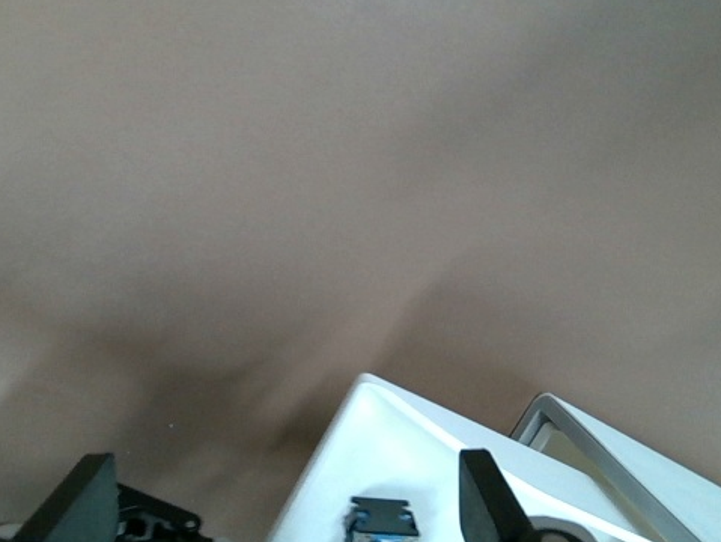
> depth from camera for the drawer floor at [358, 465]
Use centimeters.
28.7 centimeters from the camera.
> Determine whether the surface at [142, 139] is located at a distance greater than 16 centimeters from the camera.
Yes.
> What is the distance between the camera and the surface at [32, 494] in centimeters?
39.0 centimeters or so.
